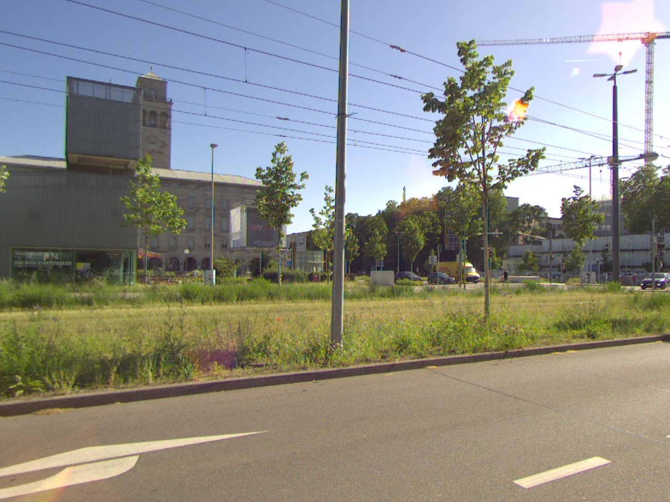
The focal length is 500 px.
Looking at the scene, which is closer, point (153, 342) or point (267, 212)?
point (153, 342)

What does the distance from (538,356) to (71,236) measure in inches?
1290

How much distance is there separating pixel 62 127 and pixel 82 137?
49.1 inches

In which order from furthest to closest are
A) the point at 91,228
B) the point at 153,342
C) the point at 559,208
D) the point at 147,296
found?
1. the point at 91,228
2. the point at 559,208
3. the point at 147,296
4. the point at 153,342

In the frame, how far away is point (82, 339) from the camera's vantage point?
26.1 feet

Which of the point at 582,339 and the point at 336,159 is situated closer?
the point at 336,159

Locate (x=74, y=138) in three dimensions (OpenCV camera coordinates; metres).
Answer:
(-17.15, -7.14, 33.48)

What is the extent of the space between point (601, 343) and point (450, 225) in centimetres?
1689

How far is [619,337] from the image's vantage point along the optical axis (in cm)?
965

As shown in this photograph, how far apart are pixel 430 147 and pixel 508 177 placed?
177 centimetres

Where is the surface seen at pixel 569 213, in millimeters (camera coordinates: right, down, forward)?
(14437, -2175, 30847)

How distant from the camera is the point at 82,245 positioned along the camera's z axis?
3354 centimetres

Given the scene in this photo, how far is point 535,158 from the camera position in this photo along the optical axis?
1048 cm

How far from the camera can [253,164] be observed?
19348 mm

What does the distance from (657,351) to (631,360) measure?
1281 millimetres

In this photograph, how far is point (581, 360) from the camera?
300 inches

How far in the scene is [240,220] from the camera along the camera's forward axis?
5513cm

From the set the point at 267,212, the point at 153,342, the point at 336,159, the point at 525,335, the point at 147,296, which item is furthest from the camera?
the point at 267,212

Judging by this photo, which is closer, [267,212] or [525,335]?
[525,335]

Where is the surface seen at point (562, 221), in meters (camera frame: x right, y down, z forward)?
(13.92, -1.76, 30.73)

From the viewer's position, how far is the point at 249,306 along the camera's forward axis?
13.5m

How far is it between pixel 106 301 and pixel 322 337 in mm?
9277

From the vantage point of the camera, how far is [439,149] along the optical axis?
10223mm
